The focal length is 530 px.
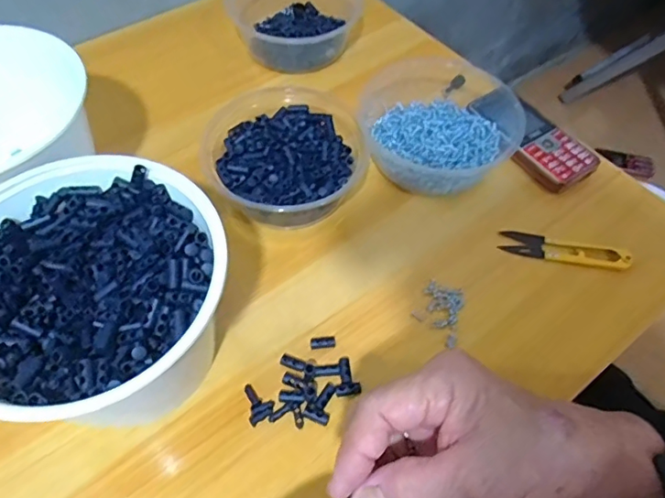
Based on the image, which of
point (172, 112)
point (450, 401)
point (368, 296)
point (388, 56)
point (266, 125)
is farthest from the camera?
point (388, 56)

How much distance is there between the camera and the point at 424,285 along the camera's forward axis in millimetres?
428

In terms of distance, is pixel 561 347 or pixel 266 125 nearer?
pixel 561 347

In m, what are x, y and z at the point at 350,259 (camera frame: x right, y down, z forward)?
(0.015, 0.009, 0.440)

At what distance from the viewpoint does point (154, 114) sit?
547mm

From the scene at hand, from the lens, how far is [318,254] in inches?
17.33

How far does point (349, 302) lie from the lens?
1.357ft

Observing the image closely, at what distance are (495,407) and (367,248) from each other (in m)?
0.22

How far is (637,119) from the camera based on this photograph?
1288 millimetres

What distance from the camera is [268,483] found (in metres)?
0.35

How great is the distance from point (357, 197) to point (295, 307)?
4.75 inches

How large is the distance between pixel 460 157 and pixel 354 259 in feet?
0.47

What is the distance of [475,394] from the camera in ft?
0.82

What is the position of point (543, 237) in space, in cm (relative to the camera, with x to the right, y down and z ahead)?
(18.3, -1.0, 45.8)

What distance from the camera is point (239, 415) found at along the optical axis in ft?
1.21

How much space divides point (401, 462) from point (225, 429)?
15.6 cm

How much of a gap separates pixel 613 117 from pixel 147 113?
1207 mm

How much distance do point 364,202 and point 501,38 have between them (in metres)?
1.01

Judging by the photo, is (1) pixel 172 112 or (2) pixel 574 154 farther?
(1) pixel 172 112

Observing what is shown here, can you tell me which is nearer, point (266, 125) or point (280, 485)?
point (280, 485)

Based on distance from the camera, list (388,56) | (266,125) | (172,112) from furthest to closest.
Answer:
(388,56) → (172,112) → (266,125)

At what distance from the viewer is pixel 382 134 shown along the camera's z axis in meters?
0.50

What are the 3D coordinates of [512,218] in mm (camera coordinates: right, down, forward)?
(161, -27, 472)
